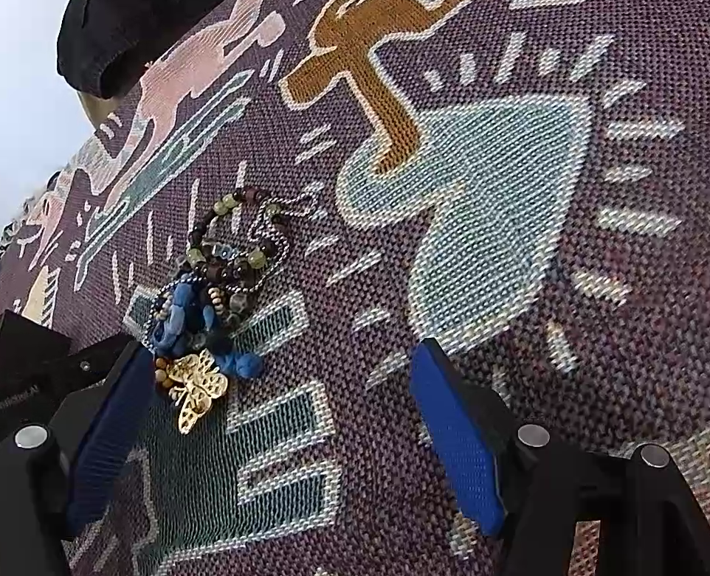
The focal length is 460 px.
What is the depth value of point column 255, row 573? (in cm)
Around 14.5 cm

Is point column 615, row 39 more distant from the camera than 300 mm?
No

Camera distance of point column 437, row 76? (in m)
Around 0.196 m

